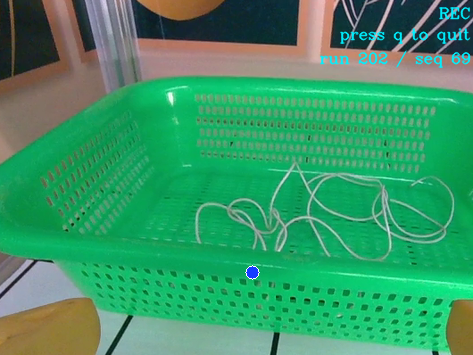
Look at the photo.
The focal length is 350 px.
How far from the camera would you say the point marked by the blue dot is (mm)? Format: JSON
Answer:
{"value_mm": 152}
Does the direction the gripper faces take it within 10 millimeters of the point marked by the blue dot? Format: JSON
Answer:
{"value": false}
